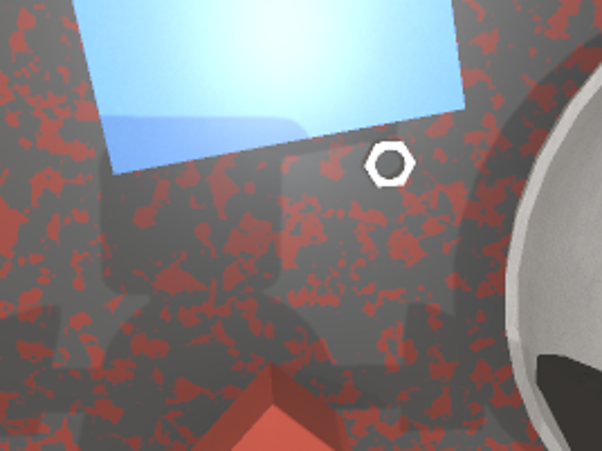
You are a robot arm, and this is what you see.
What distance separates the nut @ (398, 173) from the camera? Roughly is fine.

From the lens, the nut @ (398, 173) is about 24 centimeters away.

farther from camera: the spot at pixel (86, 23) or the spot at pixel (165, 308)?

Between the spot at pixel (86, 23) and the spot at pixel (165, 308), the greater distance from the camera belongs to the spot at pixel (165, 308).

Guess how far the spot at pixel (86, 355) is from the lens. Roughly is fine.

The image puts the spot at pixel (86, 355) at a depth of 25 centimeters.

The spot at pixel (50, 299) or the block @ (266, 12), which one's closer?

The block @ (266, 12) and the spot at pixel (50, 299) differ in depth, and the closer of them is the block @ (266, 12).

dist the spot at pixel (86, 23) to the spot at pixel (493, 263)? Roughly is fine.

The spot at pixel (493, 263) lies at a distance from the spot at pixel (86, 23) of about 15 centimeters.

